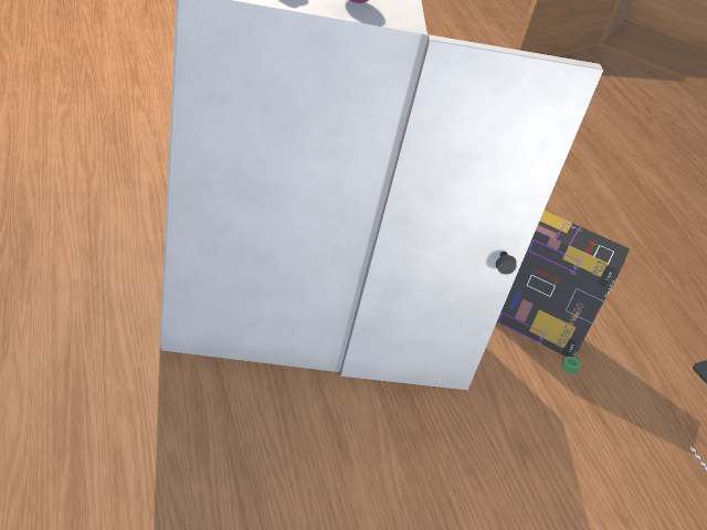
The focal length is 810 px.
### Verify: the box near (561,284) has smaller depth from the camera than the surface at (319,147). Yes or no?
No.

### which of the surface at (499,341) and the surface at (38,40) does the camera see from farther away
The surface at (38,40).

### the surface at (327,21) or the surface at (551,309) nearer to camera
The surface at (327,21).

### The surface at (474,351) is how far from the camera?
About 3.9 ft.

